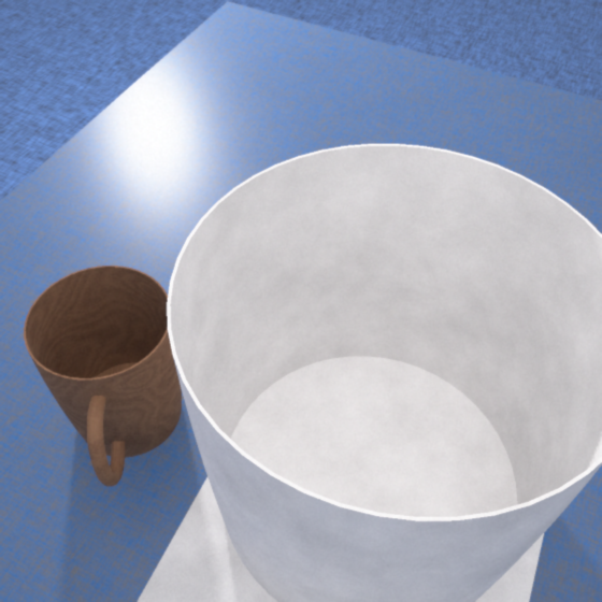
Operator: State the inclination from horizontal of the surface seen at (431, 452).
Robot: 0 degrees
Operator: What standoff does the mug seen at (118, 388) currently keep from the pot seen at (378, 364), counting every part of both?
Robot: 2.9 cm
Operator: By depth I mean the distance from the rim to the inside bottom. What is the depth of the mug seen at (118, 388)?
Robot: 11.0 cm
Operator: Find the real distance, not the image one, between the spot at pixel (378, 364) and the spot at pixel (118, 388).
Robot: 22.6 cm
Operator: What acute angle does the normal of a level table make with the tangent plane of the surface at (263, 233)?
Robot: 2 degrees
